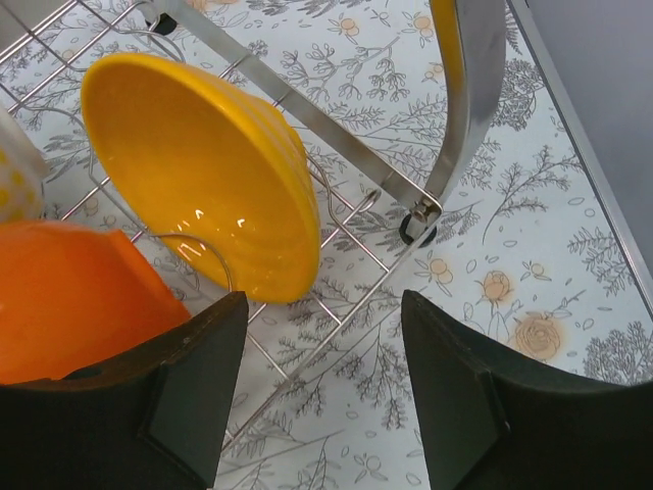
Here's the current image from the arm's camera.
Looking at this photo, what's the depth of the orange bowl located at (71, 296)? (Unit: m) ~0.134 m
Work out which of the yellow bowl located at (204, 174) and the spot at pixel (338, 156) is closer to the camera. the yellow bowl located at (204, 174)
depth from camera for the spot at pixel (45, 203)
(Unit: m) ~0.283 m
